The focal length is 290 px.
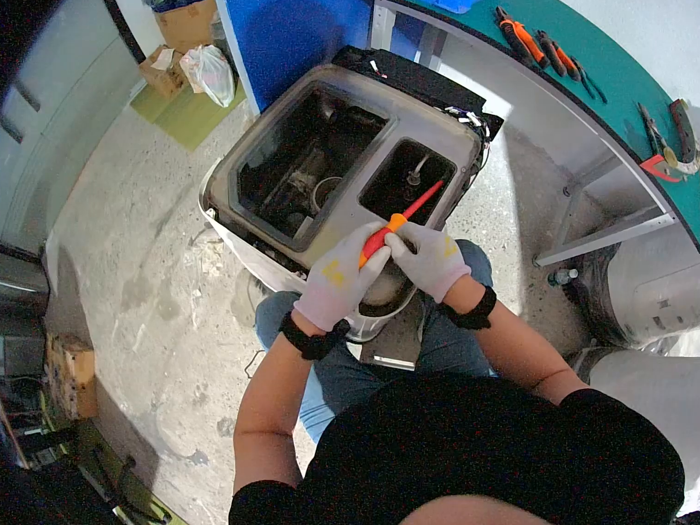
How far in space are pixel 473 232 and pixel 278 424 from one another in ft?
3.230

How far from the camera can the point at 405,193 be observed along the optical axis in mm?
489

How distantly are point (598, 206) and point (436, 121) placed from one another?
1243 millimetres

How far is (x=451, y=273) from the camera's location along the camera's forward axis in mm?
335

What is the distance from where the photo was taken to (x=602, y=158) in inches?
38.34

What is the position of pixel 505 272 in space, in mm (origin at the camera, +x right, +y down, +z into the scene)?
(610, 39, 1004)

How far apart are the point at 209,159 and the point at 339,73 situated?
891 mm

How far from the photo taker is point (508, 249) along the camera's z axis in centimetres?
102.4

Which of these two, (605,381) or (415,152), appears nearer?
(415,152)

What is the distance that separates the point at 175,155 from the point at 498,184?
1524 mm

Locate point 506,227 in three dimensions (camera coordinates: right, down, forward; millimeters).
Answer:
(638, -152, 1043)

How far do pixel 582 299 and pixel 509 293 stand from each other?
34.4 cm

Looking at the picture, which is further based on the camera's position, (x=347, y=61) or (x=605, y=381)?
(x=605, y=381)

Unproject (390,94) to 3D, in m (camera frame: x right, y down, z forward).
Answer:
(0.064, -0.322, 0.472)

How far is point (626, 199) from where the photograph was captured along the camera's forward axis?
1.002 m

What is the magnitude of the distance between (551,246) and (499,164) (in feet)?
1.436

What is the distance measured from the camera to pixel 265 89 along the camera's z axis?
19.01 inches

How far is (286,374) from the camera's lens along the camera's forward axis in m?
0.320

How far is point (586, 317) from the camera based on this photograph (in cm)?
85.7

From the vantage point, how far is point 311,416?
485 mm
